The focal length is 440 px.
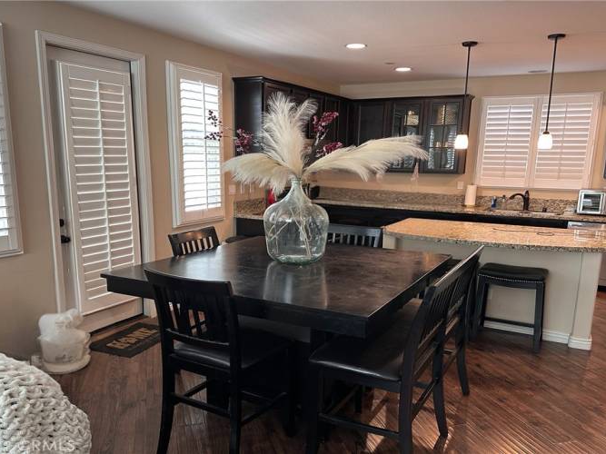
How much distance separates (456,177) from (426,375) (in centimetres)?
360

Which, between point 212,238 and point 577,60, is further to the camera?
point 577,60

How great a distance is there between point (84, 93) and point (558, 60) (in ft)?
14.6

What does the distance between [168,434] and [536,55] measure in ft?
14.8

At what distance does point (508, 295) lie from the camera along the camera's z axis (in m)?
3.63

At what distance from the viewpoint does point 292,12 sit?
307 cm

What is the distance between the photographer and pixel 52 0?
9.59ft

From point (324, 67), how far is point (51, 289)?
12.0ft

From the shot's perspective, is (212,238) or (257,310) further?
(212,238)

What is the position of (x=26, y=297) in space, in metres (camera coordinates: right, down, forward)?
(-1.88, 0.48, 2.97)

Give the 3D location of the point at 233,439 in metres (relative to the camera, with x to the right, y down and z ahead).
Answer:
(-0.30, 0.92, 1.90)

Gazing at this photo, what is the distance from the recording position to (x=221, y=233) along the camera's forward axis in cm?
462

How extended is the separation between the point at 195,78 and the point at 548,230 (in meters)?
3.43

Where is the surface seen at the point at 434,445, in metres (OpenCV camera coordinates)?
(0.67, 1.11, 2.21)

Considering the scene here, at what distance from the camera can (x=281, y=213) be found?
230 cm

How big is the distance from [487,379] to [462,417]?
1.81 feet

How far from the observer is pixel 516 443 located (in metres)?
2.24

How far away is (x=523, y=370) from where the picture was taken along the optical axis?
3.04m

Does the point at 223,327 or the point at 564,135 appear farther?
the point at 564,135

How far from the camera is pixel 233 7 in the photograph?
3.01 metres

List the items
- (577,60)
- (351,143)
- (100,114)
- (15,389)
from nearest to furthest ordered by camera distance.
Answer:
(15,389), (100,114), (577,60), (351,143)

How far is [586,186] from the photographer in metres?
5.21

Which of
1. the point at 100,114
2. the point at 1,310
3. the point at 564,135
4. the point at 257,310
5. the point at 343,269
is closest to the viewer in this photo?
the point at 257,310
